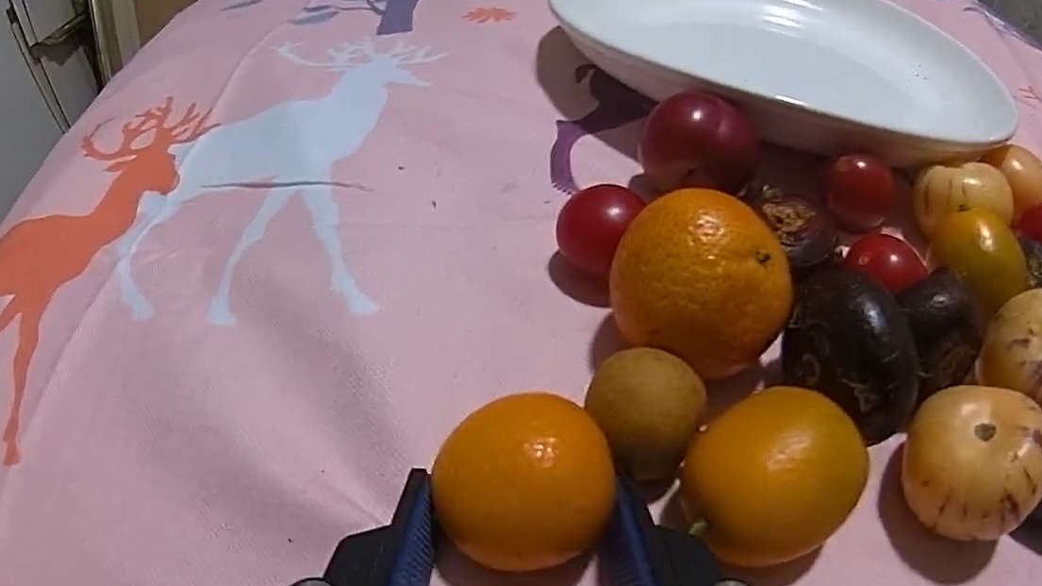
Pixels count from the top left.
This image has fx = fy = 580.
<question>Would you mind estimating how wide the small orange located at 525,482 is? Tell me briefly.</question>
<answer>My estimate is 0.035 m.</answer>
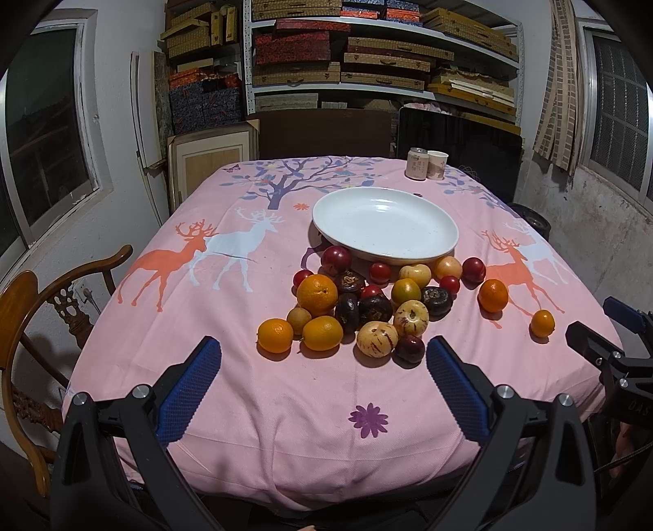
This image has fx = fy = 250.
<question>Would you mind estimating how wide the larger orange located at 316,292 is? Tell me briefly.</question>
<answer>My estimate is 0.044 m.</answer>
